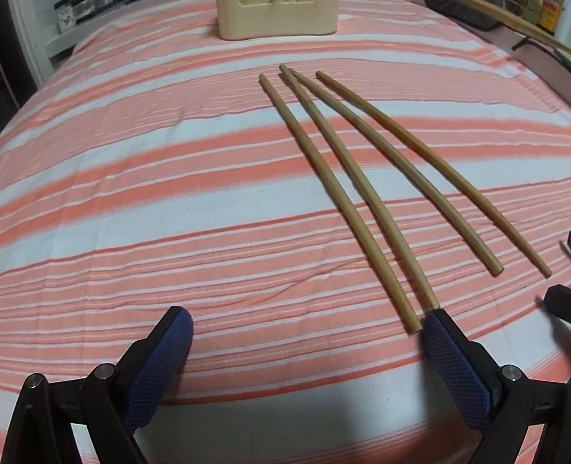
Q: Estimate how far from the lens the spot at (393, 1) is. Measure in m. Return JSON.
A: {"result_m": 0.495}
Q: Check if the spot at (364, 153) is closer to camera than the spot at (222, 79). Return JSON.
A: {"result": true}
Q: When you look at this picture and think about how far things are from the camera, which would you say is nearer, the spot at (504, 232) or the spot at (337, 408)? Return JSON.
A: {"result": "spot at (337, 408)"}
